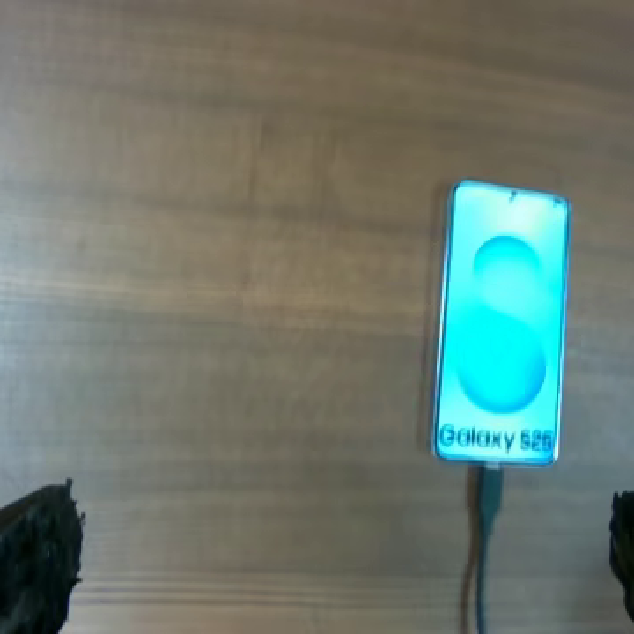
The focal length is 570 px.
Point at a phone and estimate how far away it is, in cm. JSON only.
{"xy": [499, 363], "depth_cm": 30.0}
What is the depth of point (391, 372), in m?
0.29
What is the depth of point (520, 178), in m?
0.32
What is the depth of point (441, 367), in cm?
29.6
